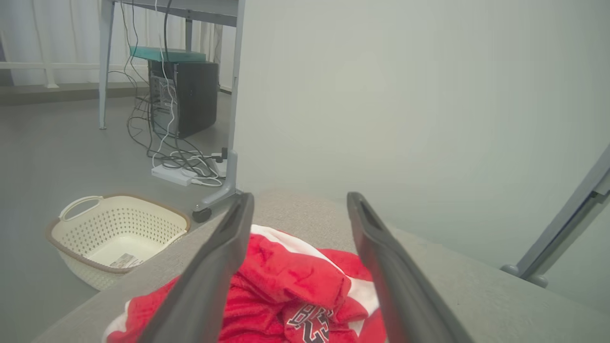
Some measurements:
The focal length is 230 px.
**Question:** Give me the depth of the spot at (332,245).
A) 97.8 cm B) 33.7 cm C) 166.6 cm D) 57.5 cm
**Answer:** B

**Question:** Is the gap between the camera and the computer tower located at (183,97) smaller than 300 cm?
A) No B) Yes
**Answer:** B

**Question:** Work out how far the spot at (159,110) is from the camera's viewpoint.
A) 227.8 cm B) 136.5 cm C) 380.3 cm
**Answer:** B

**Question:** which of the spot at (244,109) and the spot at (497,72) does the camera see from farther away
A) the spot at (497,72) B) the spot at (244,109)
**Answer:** B

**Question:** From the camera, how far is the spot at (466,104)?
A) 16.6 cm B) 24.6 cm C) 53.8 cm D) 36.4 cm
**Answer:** C

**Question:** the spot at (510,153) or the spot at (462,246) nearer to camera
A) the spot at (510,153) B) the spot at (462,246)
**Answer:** A

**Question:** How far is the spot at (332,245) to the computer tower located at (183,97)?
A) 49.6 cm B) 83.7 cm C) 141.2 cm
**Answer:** C

